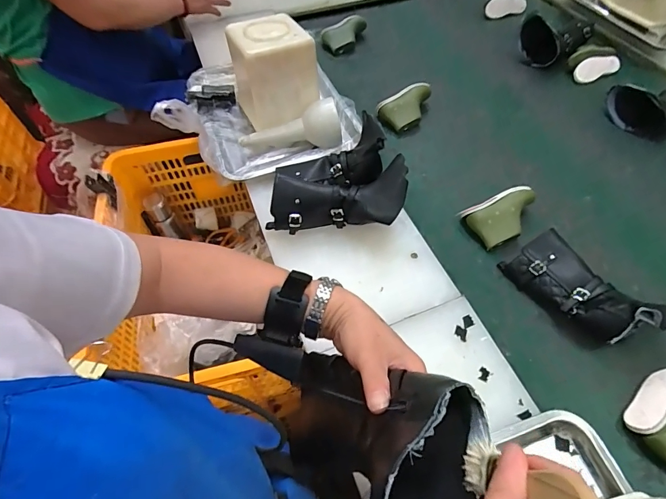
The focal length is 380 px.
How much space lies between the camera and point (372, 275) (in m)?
0.60

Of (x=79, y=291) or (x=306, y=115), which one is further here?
(x=306, y=115)

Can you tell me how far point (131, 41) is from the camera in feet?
3.00

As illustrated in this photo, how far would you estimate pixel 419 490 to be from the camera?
0.866 ft

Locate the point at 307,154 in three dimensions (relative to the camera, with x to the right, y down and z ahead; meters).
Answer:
(-0.047, -0.180, 0.715)

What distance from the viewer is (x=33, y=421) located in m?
0.16

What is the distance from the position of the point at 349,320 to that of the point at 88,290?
0.638 ft

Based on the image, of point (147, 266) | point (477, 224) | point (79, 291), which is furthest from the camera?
point (477, 224)

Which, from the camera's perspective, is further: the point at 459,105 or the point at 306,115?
the point at 459,105

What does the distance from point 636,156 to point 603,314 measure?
1.542 feet

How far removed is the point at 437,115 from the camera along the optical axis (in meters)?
0.89

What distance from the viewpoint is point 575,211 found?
717mm

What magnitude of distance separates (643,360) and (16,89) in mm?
1824

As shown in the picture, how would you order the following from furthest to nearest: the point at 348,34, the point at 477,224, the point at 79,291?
the point at 348,34
the point at 477,224
the point at 79,291

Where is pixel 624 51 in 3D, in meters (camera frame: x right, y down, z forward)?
(0.790, -0.538, 0.998)

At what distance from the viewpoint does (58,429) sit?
0.16m

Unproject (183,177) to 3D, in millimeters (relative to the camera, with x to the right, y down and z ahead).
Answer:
(-393, -191, 1013)

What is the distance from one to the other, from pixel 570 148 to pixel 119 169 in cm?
104.8

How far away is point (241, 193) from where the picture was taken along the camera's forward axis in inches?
43.75

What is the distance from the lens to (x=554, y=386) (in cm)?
53.9

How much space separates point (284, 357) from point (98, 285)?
0.17 metres

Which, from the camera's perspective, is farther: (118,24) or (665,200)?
(118,24)

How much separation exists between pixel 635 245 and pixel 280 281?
68.0 centimetres
